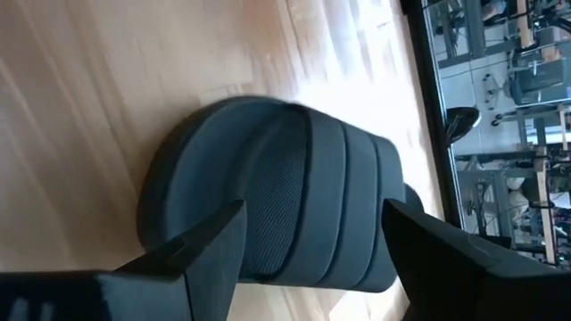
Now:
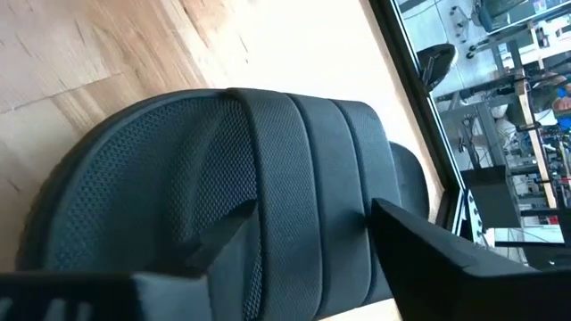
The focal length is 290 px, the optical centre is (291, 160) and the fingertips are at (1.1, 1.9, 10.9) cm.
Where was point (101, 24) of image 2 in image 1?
[255, 49]
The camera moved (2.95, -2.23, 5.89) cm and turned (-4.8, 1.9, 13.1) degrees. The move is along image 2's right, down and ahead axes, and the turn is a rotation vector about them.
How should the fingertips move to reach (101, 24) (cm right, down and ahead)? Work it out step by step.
In image 1: (255, 49)
Lens distortion: small
Corrected for the turn = (255, 49) rotated by (4.8, -1.9, -13.1) degrees = (216, 32)
Parallax in x = 216 - 101 = 115 px
Pixels from centre = 216 - 291 = -75 px
Depth = (focal length * move right - pixels from centre * move ahead) / parallax = (290 * 2.95 - (-75) * 5.89) / 115 = (855.5 - (-441.75)) / 115 = 1297.25 / 115 = 11.3 cm
Right of the camera = (x - centre x) * depth / focal length = (101 - 291) * 11.3 / 290 = -7.4 cm
Down from the camera = (y - centre y) * depth / focal length = (24 - 160) * 11.3 / 290 = -5.3 cm
Offset = (right, down, depth) - fingertips = (-7.4, -5.3, 11.3) - (1.1, 1.9, 10.9) = (-8.5, -7.2, 0.4) cm
Would closing now pinch that exact spot? no
